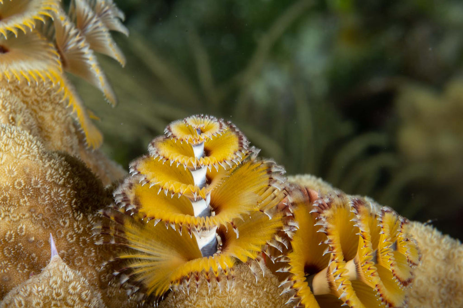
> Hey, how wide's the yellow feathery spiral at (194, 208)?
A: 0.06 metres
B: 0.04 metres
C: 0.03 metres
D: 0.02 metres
D
